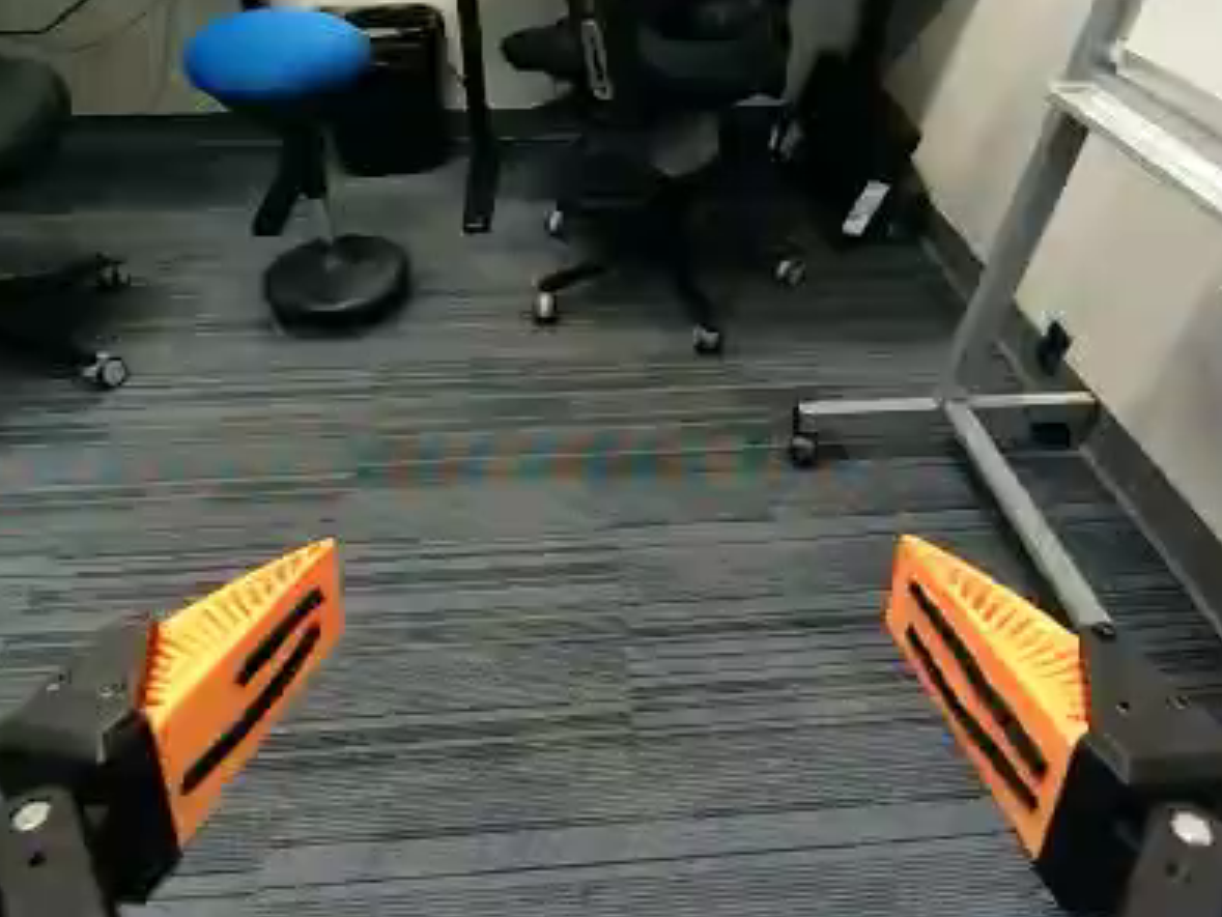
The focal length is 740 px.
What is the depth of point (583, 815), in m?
0.899
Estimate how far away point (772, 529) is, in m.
1.235
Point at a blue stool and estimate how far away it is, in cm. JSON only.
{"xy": [281, 66], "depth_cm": 124.7}
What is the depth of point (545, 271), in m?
1.810
